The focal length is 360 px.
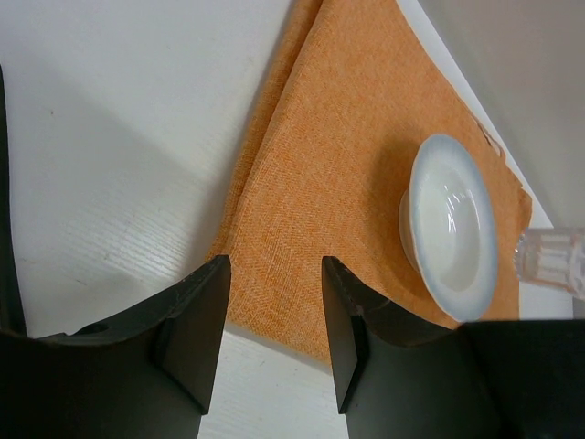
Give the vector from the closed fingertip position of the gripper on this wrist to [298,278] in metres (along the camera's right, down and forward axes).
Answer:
(0.008, 0.018, 0.079)

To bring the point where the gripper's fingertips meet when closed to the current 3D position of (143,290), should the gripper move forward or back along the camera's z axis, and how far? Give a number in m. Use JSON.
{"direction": "forward", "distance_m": 0.035}

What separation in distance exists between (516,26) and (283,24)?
37.0 cm

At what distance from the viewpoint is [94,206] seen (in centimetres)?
17.5

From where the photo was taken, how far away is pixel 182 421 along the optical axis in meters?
0.086

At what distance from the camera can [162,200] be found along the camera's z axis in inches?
7.79

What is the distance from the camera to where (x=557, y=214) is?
73.7cm

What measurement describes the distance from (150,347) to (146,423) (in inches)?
0.68

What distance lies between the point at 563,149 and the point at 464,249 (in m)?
0.382

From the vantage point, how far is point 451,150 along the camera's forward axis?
1.182 ft

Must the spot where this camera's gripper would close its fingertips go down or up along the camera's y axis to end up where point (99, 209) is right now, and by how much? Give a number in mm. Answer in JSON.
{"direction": "up", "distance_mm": 24}

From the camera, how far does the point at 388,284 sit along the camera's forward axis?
30.6 cm

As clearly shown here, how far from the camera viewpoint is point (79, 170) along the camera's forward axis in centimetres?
17.3

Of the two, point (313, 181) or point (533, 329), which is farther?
point (313, 181)

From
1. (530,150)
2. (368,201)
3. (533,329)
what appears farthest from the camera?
(530,150)

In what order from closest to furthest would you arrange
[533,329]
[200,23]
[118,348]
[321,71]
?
1. [533,329]
2. [118,348]
3. [200,23]
4. [321,71]

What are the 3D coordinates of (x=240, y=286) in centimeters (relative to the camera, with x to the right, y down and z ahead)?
(-2.9, 3.4, 19.4)

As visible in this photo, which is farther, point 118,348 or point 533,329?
point 118,348

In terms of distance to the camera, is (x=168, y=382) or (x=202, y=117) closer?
(x=168, y=382)

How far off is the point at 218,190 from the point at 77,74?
0.094 meters

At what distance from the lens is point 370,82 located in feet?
1.100

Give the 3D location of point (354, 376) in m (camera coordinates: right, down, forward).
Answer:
(0.014, 0.035, 0.083)

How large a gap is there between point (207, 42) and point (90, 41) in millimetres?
73

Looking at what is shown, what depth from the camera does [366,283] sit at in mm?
287

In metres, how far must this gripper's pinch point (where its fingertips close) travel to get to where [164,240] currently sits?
0.080

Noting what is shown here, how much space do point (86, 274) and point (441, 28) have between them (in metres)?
0.529

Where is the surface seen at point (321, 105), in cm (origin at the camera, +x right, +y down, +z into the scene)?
(2.0, -8.9, 26.8)
